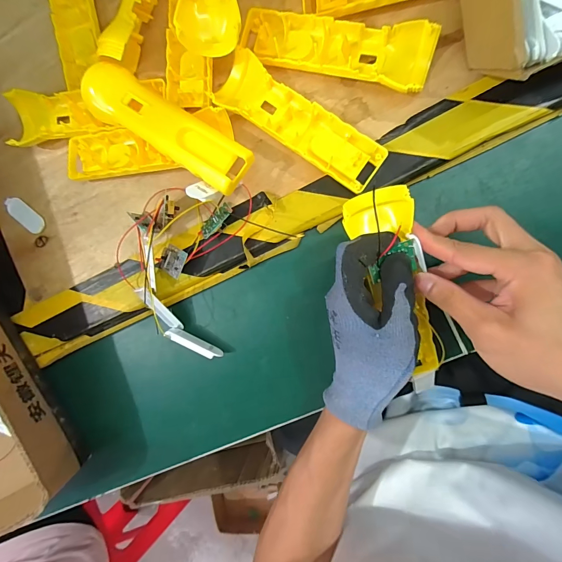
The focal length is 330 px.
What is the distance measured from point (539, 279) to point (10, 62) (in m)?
0.519

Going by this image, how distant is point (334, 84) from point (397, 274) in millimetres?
185

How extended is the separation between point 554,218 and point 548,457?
235 millimetres

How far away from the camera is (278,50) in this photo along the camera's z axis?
294 mm

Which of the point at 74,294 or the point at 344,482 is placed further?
the point at 74,294

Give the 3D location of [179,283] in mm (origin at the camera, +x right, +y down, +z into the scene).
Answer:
(-100, 3, 329)

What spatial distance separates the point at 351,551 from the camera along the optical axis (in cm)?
28.8

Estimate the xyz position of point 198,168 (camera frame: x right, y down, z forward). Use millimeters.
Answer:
(-71, -95, 284)

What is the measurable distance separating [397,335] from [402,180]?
0.455ft

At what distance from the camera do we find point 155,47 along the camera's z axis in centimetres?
33.1

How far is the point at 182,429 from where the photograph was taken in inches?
13.69

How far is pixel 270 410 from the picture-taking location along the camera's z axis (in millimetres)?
334

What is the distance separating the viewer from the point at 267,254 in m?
0.321

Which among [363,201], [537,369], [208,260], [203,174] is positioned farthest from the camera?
[208,260]

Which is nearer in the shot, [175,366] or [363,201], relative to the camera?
[363,201]

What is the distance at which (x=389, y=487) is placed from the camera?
342 millimetres

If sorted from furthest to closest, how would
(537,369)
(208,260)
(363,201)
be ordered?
1. (208,260)
2. (363,201)
3. (537,369)

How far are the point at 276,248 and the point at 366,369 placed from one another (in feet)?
0.453

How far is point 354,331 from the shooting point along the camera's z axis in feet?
0.799

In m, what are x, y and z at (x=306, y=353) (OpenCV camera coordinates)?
(0.025, 0.071, 0.329)

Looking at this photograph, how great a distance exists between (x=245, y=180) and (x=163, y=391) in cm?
23.1

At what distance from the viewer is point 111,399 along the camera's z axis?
1.204 feet

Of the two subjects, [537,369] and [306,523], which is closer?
[537,369]
